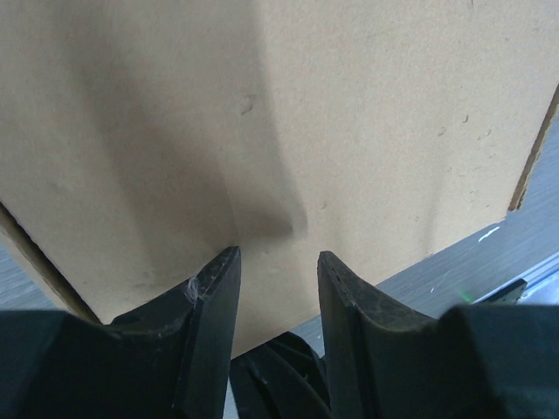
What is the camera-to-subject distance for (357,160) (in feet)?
0.509

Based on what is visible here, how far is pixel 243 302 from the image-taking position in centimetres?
16.9

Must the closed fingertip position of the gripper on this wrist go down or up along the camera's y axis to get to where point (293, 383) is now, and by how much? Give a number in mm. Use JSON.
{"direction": "down", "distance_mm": 72}

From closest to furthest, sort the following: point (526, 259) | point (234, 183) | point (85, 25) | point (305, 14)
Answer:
1. point (85, 25)
2. point (305, 14)
3. point (234, 183)
4. point (526, 259)

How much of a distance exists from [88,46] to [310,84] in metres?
0.071

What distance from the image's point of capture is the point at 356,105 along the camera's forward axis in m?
0.139

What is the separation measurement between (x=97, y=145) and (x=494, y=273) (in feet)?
1.715

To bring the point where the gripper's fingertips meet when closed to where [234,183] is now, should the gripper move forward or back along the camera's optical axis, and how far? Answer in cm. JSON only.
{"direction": "back", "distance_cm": 1.8}

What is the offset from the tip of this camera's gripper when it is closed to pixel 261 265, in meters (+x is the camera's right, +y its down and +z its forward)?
(-0.006, 0.009, 0.011)

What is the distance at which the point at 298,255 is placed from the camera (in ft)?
0.549

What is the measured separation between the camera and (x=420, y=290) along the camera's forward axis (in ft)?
1.282

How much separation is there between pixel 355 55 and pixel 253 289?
0.368ft

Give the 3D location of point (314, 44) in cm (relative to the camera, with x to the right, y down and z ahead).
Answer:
(1.2, -5.7, 11.7)

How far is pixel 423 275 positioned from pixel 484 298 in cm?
21.6

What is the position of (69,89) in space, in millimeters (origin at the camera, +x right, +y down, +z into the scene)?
(-59, -34, 94)

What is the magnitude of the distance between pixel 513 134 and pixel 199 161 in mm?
188

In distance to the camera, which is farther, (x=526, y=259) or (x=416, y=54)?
(x=526, y=259)

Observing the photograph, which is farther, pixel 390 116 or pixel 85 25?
pixel 390 116

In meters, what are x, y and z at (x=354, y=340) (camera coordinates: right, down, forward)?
(0.015, 0.026, 0.069)

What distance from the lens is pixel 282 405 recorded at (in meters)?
0.171

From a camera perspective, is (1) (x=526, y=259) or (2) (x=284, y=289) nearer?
(2) (x=284, y=289)

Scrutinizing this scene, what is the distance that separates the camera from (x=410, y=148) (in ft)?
0.551

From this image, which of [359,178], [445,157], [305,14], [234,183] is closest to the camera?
[305,14]

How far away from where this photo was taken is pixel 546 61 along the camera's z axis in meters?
0.178

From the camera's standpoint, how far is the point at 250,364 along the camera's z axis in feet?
0.635

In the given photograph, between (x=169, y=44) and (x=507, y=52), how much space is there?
0.157 m

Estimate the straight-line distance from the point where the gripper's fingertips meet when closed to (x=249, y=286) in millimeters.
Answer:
28
